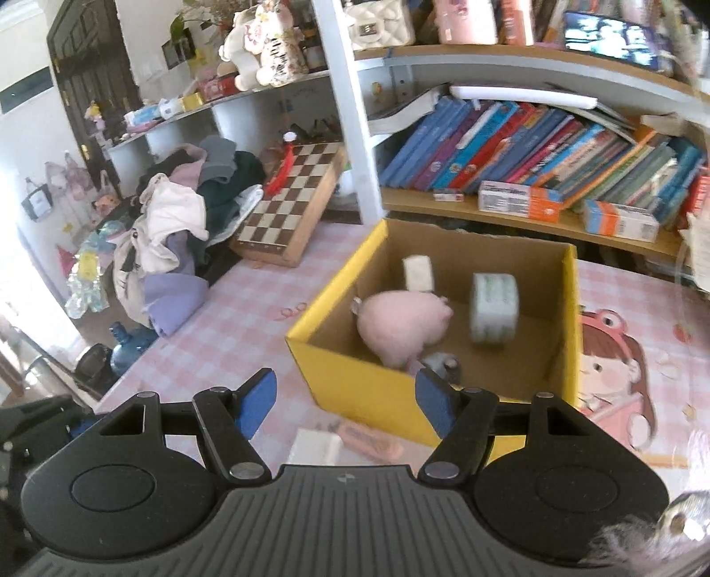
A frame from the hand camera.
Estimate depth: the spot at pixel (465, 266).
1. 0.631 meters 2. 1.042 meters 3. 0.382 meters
3

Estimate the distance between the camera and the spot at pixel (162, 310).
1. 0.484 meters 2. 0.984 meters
1

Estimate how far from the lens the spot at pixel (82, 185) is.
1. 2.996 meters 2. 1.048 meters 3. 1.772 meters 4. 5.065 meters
3

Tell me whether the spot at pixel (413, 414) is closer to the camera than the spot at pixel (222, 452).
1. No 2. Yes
1

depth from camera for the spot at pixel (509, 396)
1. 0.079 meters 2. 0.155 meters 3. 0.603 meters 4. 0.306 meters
4

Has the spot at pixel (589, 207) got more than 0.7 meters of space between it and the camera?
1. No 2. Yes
1

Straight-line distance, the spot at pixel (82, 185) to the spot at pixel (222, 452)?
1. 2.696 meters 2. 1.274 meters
1

